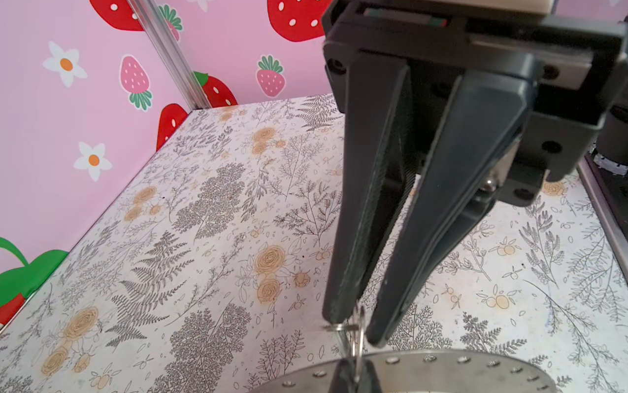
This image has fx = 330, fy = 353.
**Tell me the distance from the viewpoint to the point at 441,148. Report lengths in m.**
roughly 0.091 meters

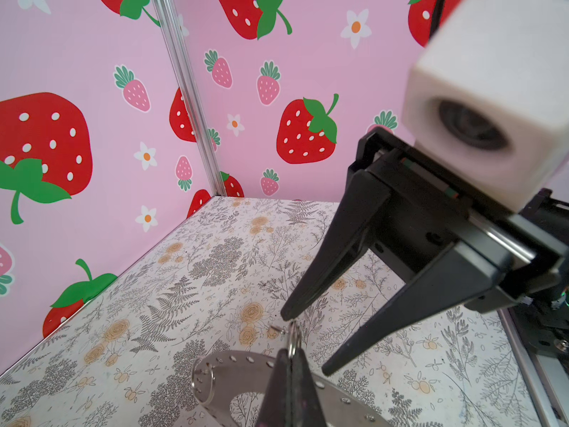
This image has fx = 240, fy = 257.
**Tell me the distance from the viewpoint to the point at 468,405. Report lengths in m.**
roughly 0.255 meters

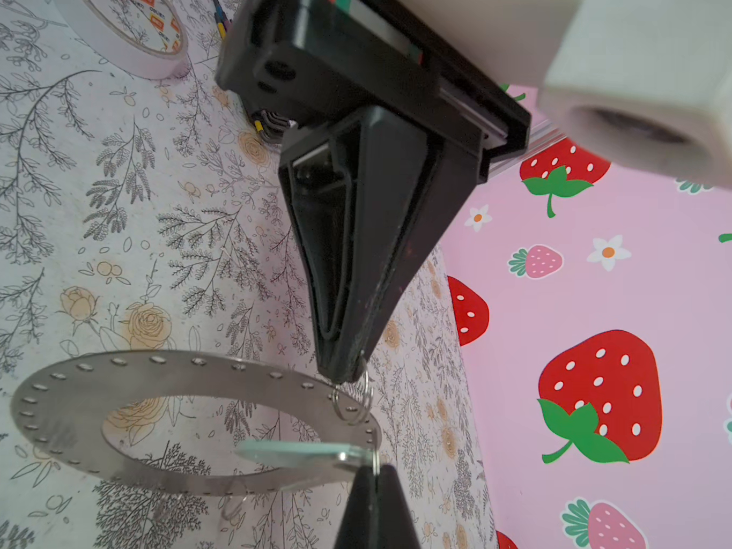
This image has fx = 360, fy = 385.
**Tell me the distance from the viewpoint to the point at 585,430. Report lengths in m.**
roughly 0.532 meters

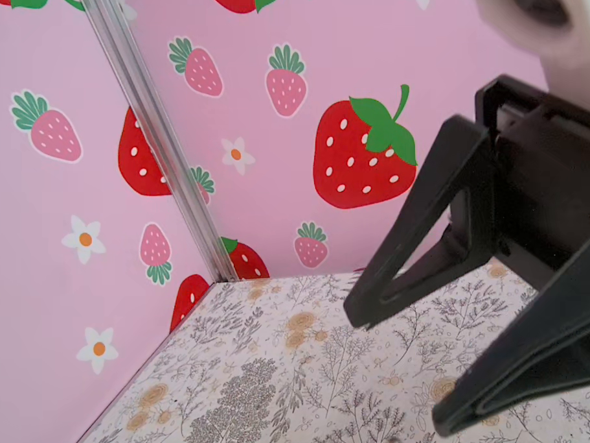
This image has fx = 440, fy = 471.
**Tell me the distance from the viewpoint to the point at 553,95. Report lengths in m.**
roughly 0.147 meters

